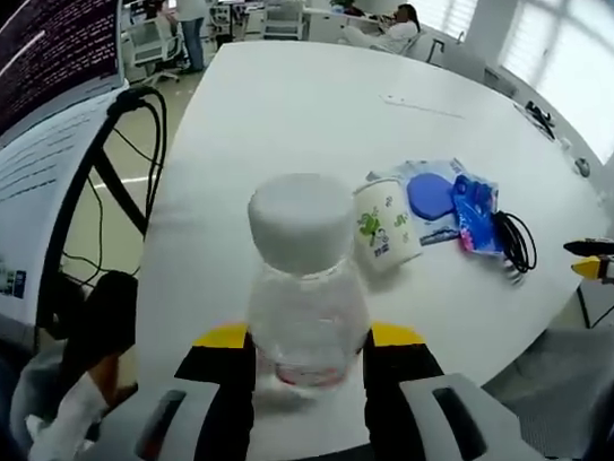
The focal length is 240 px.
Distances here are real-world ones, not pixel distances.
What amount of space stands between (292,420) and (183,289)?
6.54 inches

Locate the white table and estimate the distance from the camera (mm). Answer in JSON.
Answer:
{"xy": [301, 97], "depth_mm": 451}

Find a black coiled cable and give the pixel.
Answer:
(518, 244)

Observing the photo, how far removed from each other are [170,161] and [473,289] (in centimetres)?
46.8

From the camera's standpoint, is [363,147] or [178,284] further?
[363,147]

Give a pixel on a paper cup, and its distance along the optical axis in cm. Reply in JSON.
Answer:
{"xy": [382, 222], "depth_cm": 21.6}

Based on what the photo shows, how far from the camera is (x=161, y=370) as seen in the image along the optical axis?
169 mm

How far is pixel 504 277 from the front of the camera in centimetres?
26.0

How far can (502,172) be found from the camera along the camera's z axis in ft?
1.351

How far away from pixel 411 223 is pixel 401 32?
2357 millimetres

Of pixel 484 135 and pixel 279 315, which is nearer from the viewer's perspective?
pixel 279 315

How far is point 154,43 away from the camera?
154.6cm

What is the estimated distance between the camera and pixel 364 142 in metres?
0.380

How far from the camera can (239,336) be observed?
94 mm

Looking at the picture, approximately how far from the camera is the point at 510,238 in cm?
25.7

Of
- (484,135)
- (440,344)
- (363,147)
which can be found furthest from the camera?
(484,135)

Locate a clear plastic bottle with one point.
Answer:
(303, 278)

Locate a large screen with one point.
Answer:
[52,29]

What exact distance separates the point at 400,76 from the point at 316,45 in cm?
38.0

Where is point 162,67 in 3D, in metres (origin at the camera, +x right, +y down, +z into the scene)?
(-1.741, -1.917, 1.958)

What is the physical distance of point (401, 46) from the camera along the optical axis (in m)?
1.593

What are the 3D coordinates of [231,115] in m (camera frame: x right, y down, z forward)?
(-0.141, -0.211, 0.392)
